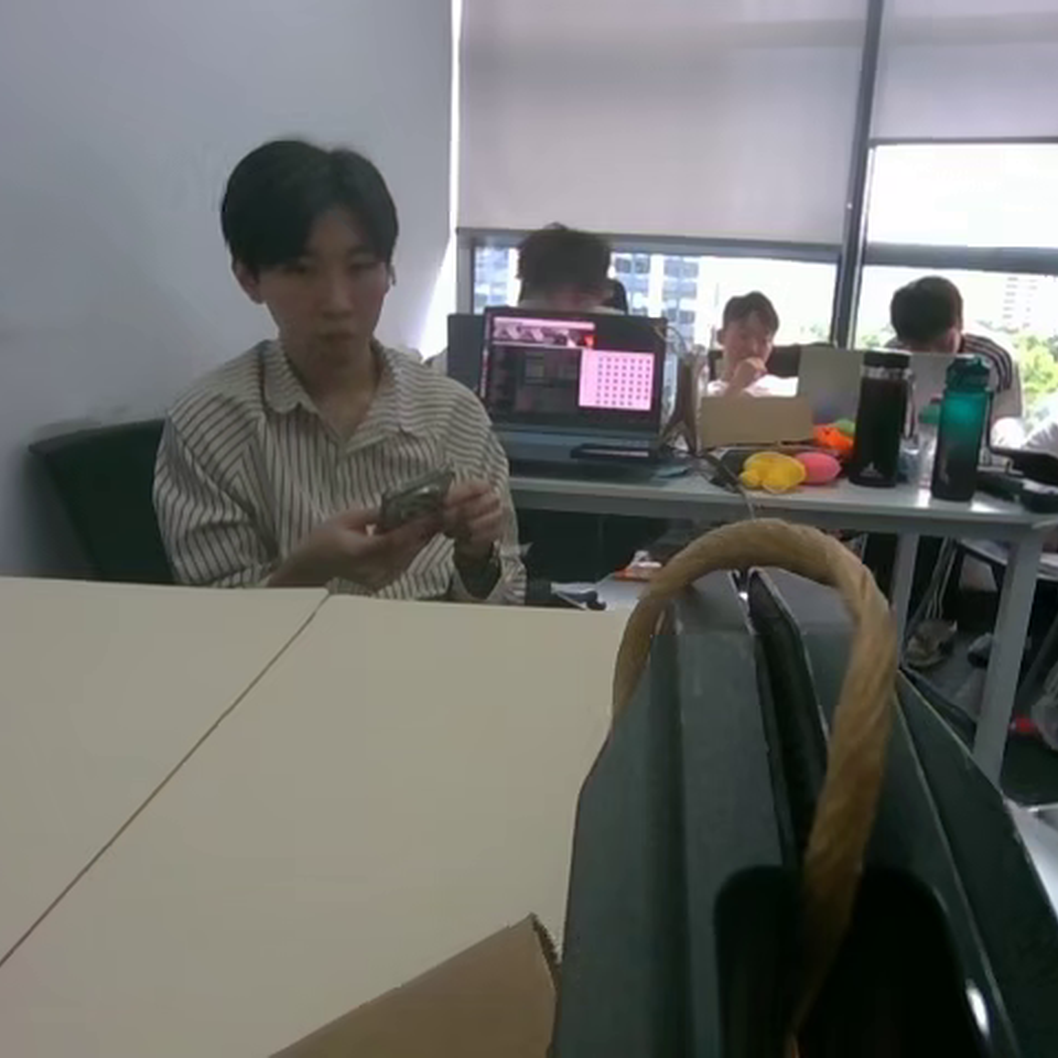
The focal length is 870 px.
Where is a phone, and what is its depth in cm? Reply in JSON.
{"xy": [417, 497], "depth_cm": 87.9}
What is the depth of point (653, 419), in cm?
132.5
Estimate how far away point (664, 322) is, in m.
1.311
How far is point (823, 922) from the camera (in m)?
0.060
